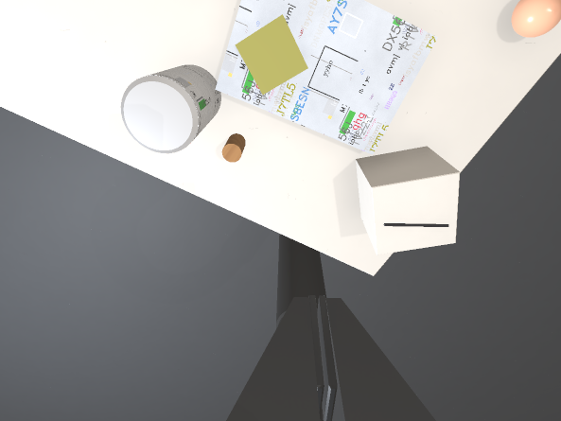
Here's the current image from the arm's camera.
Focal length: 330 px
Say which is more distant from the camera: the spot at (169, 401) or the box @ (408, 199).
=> The spot at (169, 401), I'd say.
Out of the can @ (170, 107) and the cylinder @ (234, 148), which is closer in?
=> The can is closer to the camera.
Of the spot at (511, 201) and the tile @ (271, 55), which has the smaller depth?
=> The tile @ (271, 55) is closer.
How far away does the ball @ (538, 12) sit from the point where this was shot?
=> It's roughly 31.1 cm from the lens.
